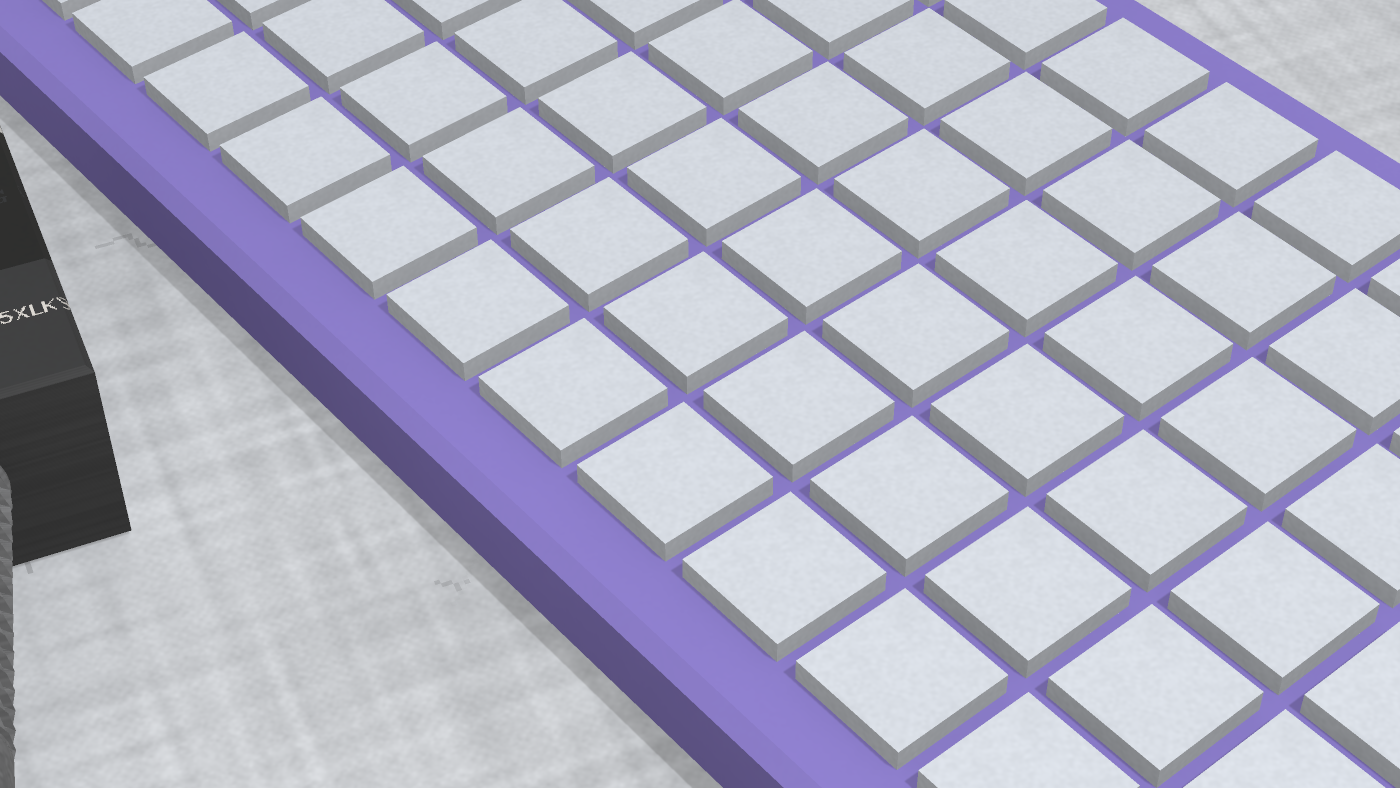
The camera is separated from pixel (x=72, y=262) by 34.7 cm.
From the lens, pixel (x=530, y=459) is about 30.1 cm away.
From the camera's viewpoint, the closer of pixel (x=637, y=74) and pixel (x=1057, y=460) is pixel (x=1057, y=460).
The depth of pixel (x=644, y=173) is 33.3 cm.
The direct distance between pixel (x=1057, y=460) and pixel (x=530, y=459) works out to 6.1 cm.
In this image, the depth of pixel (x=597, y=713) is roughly 29.2 cm.
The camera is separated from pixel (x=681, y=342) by 31.1 cm.
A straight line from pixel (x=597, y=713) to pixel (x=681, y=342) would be 4.7 cm long.
